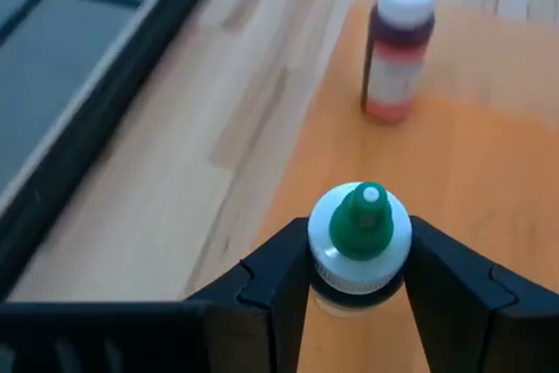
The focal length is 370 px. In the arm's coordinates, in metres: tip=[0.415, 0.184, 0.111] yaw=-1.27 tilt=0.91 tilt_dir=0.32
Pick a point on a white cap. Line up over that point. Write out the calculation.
White cap: at (357, 266)
Spot straight below the gripper: (359, 236)
Gap right in the image ≈ -0.002 m
Gap up in the image ≈ -0.014 m
Image right, in the arm's axes = (cos(yaw), sin(yaw)) = (cos(-1.27), sin(-1.27)) = (0.296, -0.955)
Image up, in the arm's axes = (-sin(yaw), cos(yaw)) = (0.955, 0.296)
Move = gap right × image right + gap up × image up = -0.002 × (0.296, -0.955) + (-0.014) × (0.955, 0.296) = (-0.014, -0.002) m
Goal = tip + move = (0.415, 0.184) + (-0.014, -0.002) = (0.401, 0.182) m
Length of the move = √((-0.014)² + (-0.002)²) = 0.014 m
Lined up before moving (within 0.02 m)? 0.014 < 0.02, so yes
